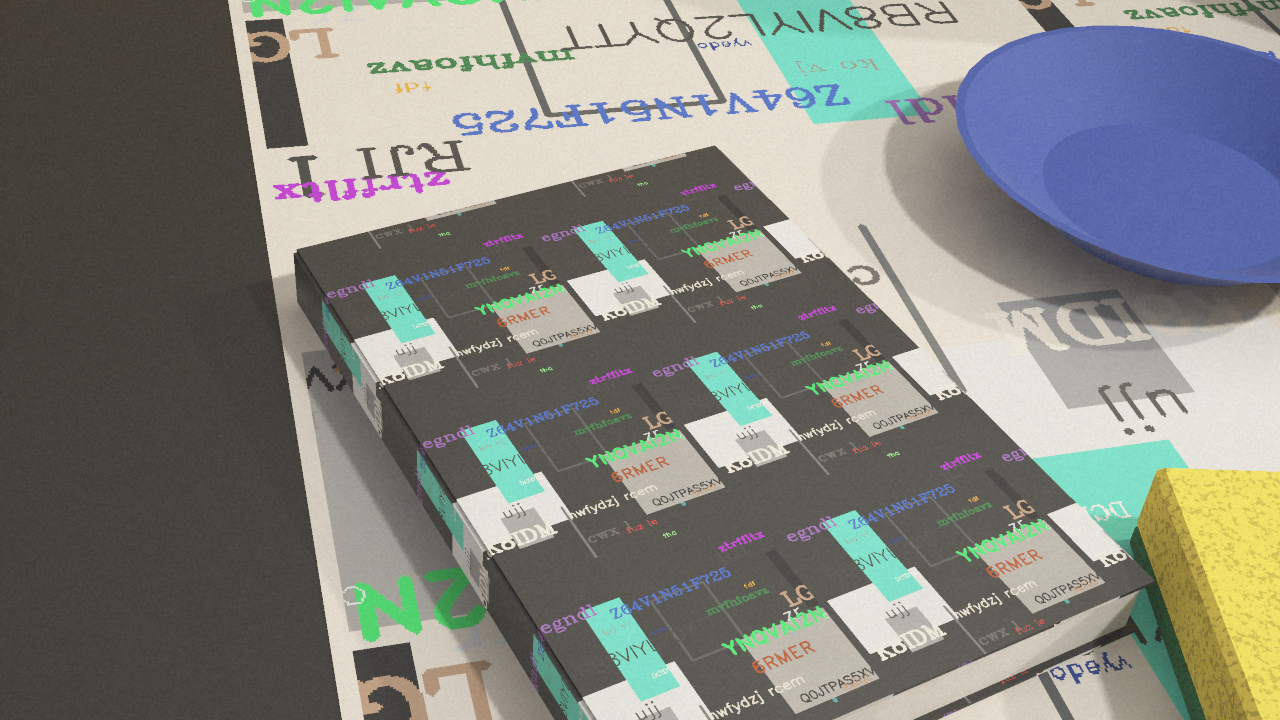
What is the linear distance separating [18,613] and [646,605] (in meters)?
0.145

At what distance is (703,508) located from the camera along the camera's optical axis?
1.300ft

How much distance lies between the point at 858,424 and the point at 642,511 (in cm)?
6.6

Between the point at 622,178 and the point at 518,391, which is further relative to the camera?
the point at 622,178

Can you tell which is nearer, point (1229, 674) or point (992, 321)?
point (1229, 674)

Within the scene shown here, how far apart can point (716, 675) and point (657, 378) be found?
0.321 ft

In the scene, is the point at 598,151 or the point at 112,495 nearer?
the point at 112,495

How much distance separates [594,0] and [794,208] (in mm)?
145

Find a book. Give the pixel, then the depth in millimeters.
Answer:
[705,459], 409 millimeters

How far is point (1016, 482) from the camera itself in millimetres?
411

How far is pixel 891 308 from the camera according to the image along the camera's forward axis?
19.35 inches

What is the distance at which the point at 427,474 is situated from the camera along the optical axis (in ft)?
1.327

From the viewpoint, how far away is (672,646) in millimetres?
363

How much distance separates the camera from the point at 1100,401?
18.34 inches

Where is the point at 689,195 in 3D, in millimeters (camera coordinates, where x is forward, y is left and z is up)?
(496, -15, 49)

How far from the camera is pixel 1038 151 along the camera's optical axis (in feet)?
1.816

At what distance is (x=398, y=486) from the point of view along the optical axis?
1.379 feet

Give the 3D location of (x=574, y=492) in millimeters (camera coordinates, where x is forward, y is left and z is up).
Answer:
(397, 16, -32)
